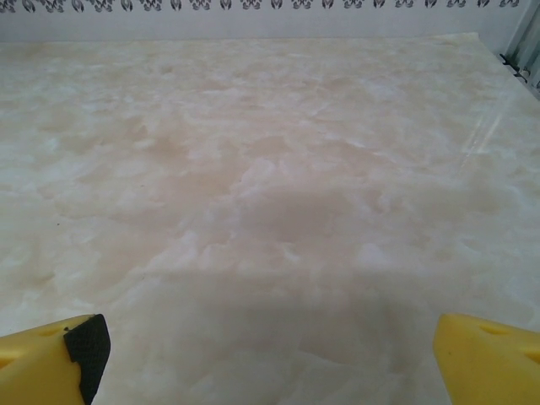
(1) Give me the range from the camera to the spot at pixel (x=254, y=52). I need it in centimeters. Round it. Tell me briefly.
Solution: Roughly 39 centimetres.
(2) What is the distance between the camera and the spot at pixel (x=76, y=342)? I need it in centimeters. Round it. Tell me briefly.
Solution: Maybe 8 centimetres.
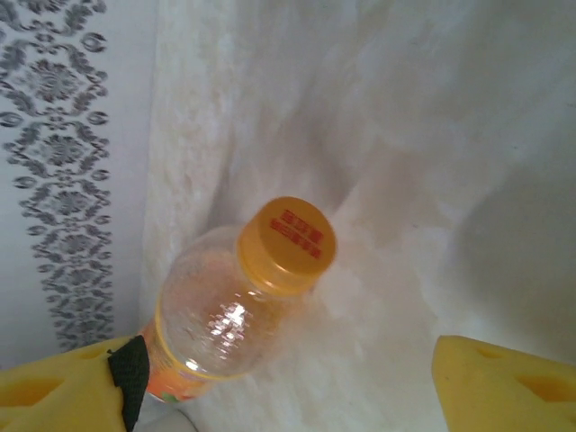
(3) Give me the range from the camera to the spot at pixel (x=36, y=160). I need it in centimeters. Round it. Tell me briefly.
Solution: Roughly 28 centimetres.
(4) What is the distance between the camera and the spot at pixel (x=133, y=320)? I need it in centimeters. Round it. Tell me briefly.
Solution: Maybe 52 centimetres.
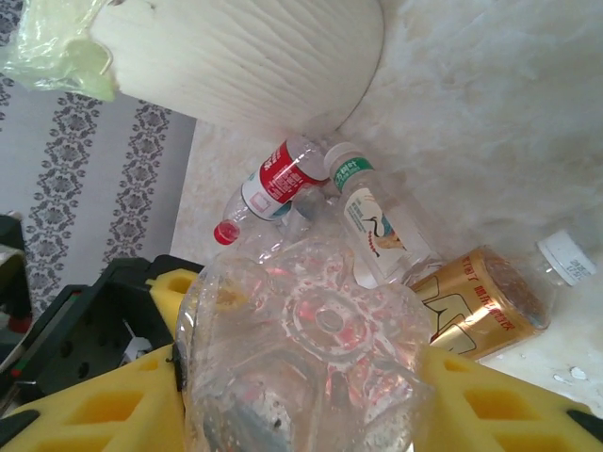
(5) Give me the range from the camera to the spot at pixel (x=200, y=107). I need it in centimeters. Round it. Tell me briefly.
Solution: Roughly 38 centimetres.
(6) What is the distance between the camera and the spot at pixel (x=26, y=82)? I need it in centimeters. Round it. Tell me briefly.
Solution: Maybe 33 centimetres.
